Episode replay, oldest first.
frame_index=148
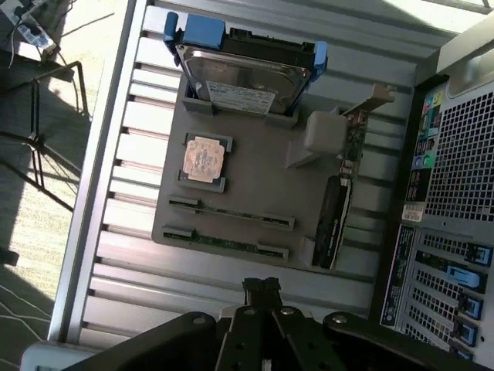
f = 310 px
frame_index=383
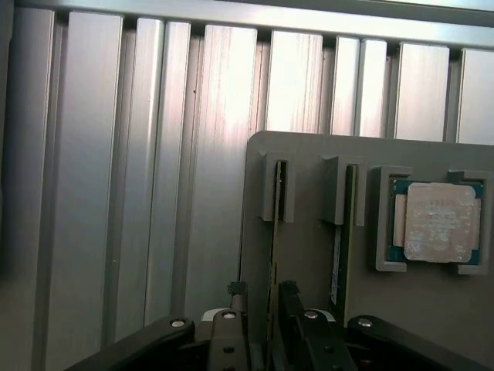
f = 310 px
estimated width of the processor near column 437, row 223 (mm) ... 50
